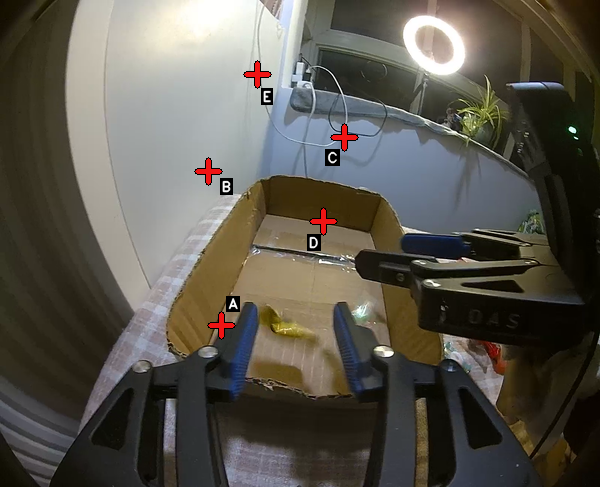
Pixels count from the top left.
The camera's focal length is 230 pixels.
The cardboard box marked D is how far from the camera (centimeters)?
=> 32.9cm
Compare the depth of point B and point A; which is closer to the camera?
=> point A
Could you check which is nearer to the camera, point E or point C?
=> point E
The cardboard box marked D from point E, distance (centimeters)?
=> 36.7cm
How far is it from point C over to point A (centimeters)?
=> 67.2cm
